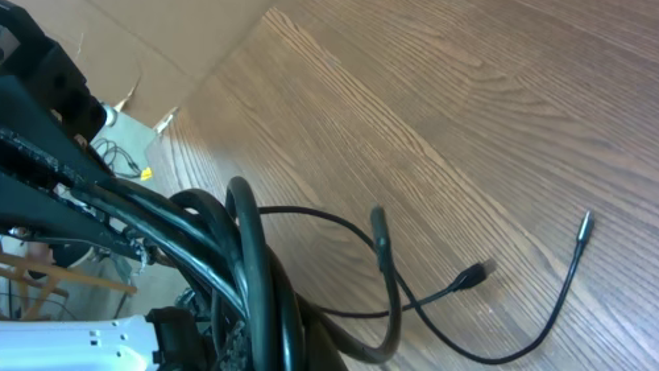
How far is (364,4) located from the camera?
0.73 m

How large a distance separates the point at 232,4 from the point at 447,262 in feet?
2.14

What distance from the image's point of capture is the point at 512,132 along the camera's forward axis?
1.692 ft

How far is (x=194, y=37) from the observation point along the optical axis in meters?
0.84

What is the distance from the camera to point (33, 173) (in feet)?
0.52

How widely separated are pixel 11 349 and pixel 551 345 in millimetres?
490

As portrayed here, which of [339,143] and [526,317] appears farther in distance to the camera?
[339,143]

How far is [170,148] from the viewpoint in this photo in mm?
878

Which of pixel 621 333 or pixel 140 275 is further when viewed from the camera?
pixel 140 275

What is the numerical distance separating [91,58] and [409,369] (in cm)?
73.9

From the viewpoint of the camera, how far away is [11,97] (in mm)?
139

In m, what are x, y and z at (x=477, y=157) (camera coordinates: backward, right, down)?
(-0.525, 0.176, -0.033)

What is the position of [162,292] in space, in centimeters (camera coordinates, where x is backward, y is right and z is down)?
(-190.5, -76.6, 49.0)

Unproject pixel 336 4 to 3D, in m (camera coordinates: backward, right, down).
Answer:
(-0.767, 0.012, -0.324)

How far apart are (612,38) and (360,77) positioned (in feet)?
1.04

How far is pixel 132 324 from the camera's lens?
0.44 metres

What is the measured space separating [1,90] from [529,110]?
0.51 m

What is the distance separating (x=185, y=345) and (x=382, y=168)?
0.33 m

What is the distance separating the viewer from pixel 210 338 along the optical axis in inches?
19.75

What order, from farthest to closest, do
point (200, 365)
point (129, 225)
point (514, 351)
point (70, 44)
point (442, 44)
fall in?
point (70, 44) → point (442, 44) → point (200, 365) → point (514, 351) → point (129, 225)

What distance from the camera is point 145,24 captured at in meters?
0.77

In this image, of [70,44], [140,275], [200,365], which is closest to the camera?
[200,365]

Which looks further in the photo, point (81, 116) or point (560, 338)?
point (560, 338)
